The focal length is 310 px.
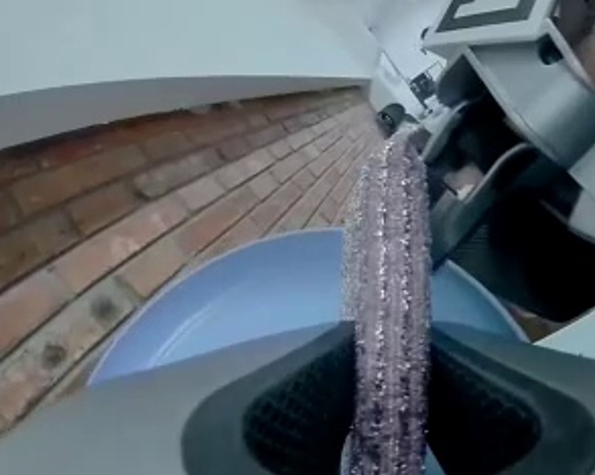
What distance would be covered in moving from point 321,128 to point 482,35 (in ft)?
4.005

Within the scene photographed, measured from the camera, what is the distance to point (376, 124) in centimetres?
209.2

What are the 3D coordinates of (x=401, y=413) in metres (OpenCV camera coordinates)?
(0.026, 0.050, 0.080)

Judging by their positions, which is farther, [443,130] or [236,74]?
[236,74]

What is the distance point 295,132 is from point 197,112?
40.9 cm

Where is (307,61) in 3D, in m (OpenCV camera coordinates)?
(0.013, -0.692, 1.103)

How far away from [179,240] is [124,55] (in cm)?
29.7

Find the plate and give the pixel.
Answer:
(212, 319)

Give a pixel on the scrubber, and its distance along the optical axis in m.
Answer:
(388,331), 0.081 m

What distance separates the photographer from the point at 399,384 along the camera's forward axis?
0.079 meters

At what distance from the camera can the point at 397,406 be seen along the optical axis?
0.261 feet

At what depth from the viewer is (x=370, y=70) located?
2429 millimetres

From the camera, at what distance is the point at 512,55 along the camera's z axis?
76mm

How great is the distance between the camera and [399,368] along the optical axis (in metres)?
0.079

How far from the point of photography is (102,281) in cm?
40.1

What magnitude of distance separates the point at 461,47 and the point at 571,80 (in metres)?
0.047

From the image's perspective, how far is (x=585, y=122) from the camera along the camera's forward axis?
0.061 m

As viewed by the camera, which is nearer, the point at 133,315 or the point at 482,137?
the point at 482,137

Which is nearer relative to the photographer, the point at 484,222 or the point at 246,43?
the point at 484,222
